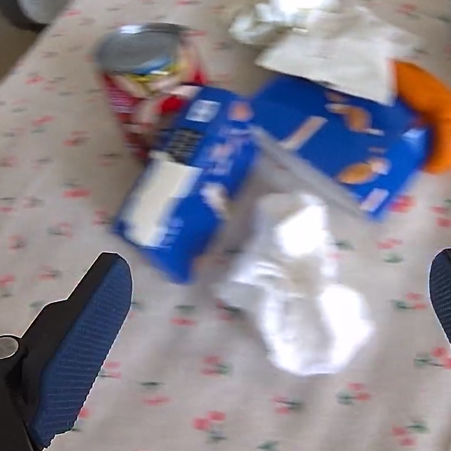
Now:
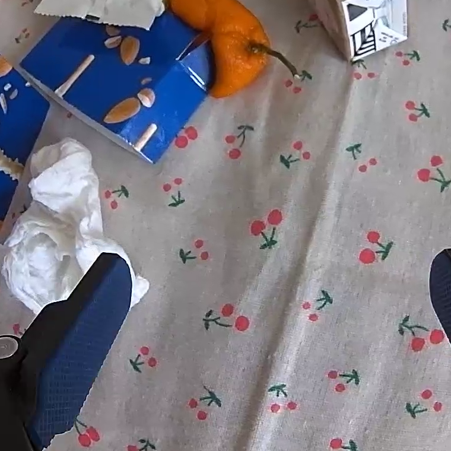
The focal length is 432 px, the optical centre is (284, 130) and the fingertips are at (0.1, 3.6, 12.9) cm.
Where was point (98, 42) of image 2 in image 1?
[318, 104]
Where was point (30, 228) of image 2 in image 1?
[256, 268]
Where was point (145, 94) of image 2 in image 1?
[382, 163]
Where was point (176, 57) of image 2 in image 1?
[398, 132]
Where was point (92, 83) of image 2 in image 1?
[322, 143]
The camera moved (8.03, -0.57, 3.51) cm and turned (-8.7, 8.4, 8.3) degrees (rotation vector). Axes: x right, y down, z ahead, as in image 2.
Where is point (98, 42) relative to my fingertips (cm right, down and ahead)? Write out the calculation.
Match in image 1: (318, 104)
Lens distortion: too large to triangulate
Depth by eye ≈ 21.0 cm
Right of the camera ≈ -9.8 cm
Down from the camera ≈ -4.6 cm
From the fingertips = (right, down, depth) - fingertips = (-9.8, -4.6, 21.0) - (0.1, 3.6, 12.9) = (-9.9, -8.2, 8.1) cm
Between the fingers? no
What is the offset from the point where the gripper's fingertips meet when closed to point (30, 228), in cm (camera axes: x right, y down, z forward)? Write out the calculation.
Match in image 1: (256, 268)
Lens distortion: too large to triangulate
Depth by eye ≈ 16.6 cm
Right of the camera ≈ -11.4 cm
Down from the camera ≈ 4.4 cm
From the fingertips = (right, down, depth) - fingertips = (-11.4, 4.4, 16.6) - (0.1, 3.6, 12.9) = (-11.5, 0.8, 3.7) cm
Between the fingers? no
